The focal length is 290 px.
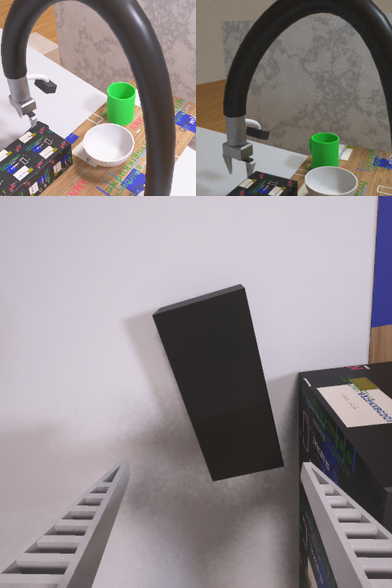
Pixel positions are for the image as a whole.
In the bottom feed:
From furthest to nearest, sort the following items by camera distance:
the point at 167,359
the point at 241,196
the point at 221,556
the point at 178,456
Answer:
the point at 221,556 → the point at 178,456 → the point at 167,359 → the point at 241,196

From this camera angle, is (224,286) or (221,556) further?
(221,556)

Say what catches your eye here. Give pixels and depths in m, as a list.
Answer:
- block (221,381): 0.127 m

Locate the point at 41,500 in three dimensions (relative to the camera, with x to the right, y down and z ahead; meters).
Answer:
(-0.101, 0.072, 0.194)

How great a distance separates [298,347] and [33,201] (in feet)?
0.430

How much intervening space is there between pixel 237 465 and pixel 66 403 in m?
0.099

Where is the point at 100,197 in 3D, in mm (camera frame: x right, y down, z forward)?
(-38, -79, 118)

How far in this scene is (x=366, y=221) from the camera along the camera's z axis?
0.115 meters

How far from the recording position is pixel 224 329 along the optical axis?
0.385ft

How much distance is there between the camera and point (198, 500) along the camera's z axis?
0.611 ft

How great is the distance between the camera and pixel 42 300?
13.8cm

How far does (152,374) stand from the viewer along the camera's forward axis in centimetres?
15.0

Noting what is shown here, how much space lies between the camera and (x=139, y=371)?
0.492ft

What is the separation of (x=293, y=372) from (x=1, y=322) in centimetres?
14.6

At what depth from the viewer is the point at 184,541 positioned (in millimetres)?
203

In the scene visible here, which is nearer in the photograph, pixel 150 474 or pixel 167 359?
pixel 167 359

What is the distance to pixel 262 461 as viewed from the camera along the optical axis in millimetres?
145

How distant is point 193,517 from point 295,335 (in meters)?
0.136
